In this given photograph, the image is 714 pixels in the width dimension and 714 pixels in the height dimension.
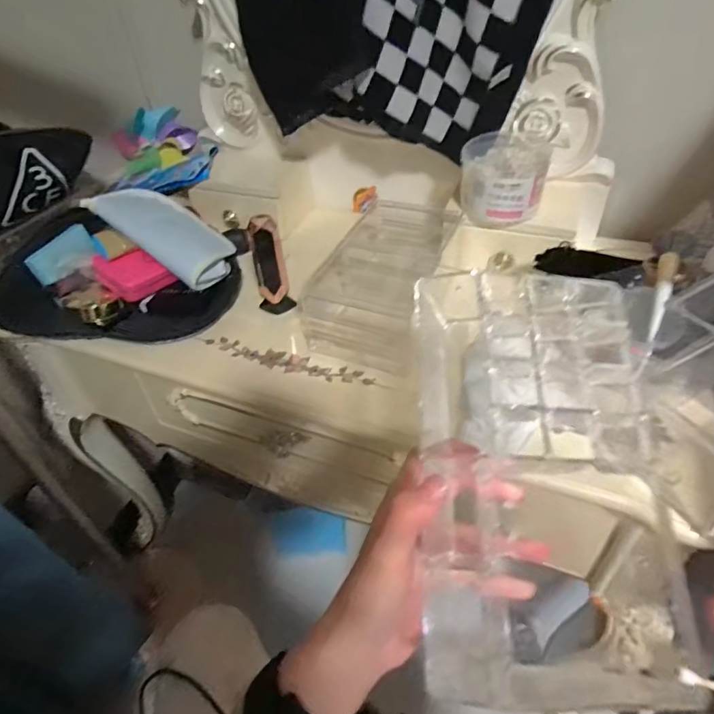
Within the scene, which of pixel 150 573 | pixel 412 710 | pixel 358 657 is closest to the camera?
pixel 358 657

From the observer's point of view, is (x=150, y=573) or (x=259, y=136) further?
(x=150, y=573)

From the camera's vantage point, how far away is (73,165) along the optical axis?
65.4 centimetres

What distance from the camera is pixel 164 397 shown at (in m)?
0.712

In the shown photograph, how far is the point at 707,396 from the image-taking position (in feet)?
1.785

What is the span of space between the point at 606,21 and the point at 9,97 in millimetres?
810

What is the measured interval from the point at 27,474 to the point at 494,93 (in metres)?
0.943

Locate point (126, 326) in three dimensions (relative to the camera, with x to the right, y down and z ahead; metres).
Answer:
(-0.318, -0.047, 0.669)

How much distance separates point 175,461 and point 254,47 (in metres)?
0.890

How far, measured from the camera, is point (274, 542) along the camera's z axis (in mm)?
1169

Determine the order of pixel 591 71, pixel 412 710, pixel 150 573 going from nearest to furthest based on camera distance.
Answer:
pixel 591 71
pixel 412 710
pixel 150 573

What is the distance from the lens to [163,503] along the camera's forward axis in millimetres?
1170

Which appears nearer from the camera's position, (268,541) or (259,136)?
(259,136)

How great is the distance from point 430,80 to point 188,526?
3.450ft

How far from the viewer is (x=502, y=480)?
329mm

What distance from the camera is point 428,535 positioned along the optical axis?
325 millimetres

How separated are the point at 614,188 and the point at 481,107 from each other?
26.7cm

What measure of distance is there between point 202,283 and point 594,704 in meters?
0.961

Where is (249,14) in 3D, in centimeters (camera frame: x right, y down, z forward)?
(-14.7, -47.0, 61.2)

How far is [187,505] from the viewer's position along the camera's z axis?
1189 millimetres

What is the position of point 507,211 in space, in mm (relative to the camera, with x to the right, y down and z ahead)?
(199, -198, 631)

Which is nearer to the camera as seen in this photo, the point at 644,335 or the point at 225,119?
the point at 644,335

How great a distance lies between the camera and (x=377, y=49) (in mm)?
569
